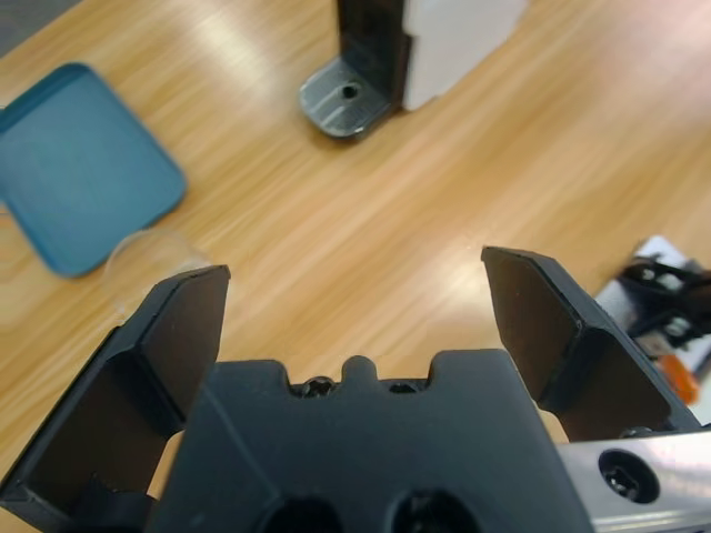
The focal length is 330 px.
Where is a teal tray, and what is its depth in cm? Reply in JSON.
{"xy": [78, 193], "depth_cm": 35.0}
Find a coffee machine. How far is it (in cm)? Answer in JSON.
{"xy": [454, 39], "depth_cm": 31.0}
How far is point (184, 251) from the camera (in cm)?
34.0
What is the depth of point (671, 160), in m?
0.363
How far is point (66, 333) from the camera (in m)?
0.324
